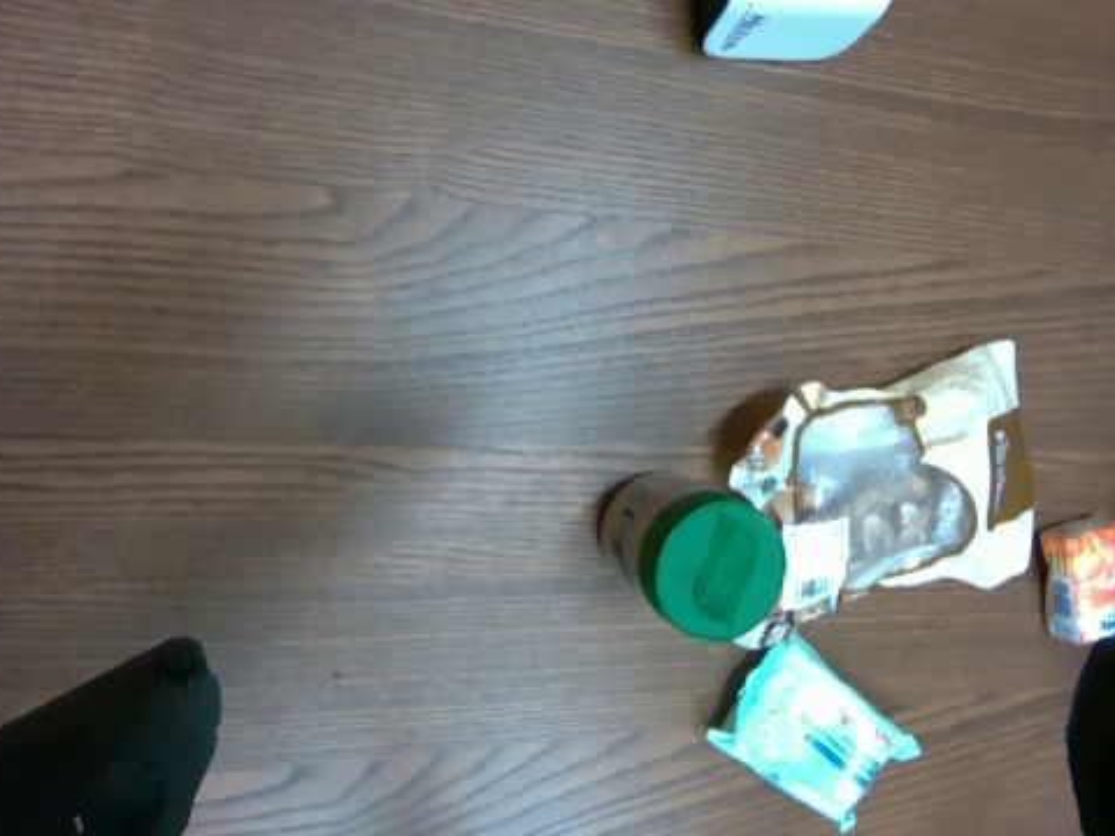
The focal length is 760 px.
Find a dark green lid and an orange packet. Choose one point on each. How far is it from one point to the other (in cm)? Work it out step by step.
Dark green lid: at (714, 565), depth ≈ 33.8 cm
Orange packet: at (1085, 546), depth ≈ 48.0 cm
Difference across the image ≈ 26.1 cm
Depth difference = 48.0 - 33.8 = 14.2 cm
Total distance = sqrt(difference across the image^2 + depth difference^2) = sqrt(26.1^2 + 14.2^2) = 29.7 cm
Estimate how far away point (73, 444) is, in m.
0.333
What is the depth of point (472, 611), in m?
0.393
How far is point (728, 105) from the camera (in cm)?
41.2
